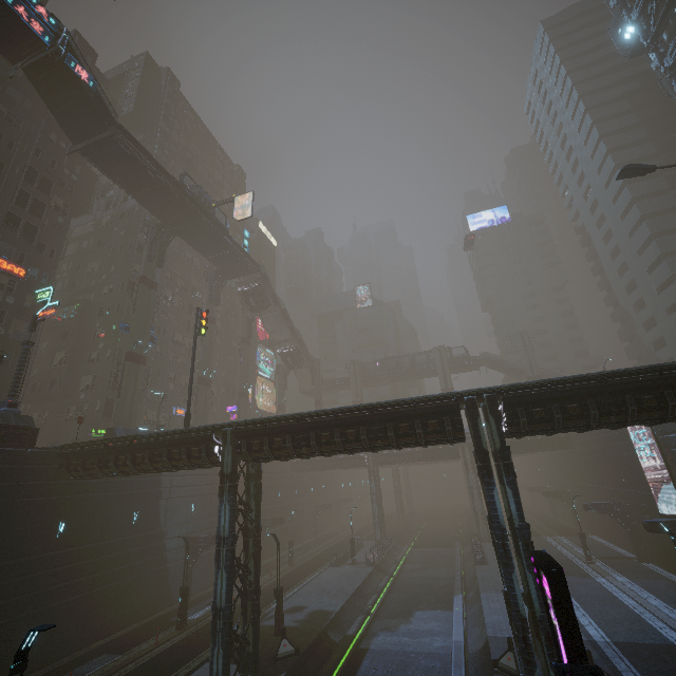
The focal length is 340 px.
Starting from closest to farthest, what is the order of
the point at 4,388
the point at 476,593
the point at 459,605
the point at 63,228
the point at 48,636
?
1. the point at 48,636
2. the point at 459,605
3. the point at 476,593
4. the point at 4,388
5. the point at 63,228

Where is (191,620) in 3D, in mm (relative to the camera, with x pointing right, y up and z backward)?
(-10807, -20872, -24969)

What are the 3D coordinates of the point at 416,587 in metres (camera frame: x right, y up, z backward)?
(7.36, -23.35, -31.59)

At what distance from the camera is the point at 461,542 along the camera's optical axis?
48.3 m

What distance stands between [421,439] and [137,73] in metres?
70.0

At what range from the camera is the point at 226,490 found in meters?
18.4

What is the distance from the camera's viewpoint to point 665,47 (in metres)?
33.8

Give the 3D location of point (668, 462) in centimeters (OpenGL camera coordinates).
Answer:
(2342, -881, -2398)

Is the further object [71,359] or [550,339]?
[550,339]

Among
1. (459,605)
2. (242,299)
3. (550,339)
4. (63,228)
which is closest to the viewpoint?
(459,605)

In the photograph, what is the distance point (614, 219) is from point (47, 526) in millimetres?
72056

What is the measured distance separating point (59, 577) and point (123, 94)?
64.0 meters

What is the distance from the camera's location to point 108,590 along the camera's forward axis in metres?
23.7

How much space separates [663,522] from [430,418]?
61.9ft

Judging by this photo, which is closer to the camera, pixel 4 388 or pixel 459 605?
pixel 459 605

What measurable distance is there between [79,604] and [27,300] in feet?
88.1

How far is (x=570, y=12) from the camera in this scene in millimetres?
59312

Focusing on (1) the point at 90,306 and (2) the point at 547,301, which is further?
(2) the point at 547,301

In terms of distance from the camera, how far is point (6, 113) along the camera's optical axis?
3384 cm

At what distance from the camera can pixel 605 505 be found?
3198 cm

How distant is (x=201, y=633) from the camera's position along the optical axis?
22.6 m

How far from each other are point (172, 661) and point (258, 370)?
51.5 metres

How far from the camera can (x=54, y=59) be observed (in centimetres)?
2691
